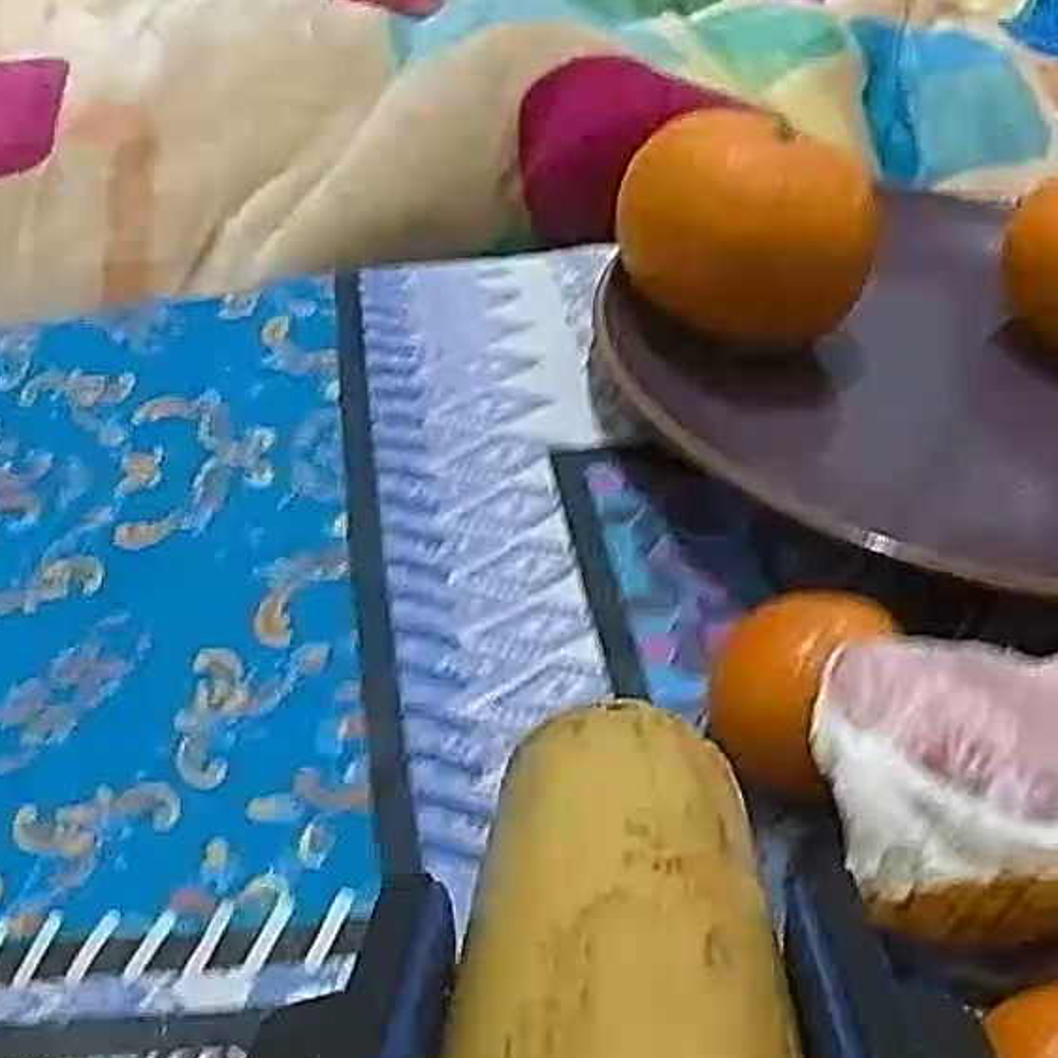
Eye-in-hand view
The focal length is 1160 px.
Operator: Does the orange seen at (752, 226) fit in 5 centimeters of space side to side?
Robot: no
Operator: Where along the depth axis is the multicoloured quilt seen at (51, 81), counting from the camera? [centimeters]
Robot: 46.6 centimeters
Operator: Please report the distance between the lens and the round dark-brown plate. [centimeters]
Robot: 27.9 centimeters
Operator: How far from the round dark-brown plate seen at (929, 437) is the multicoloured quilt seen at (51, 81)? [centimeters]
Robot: 45.1 centimeters
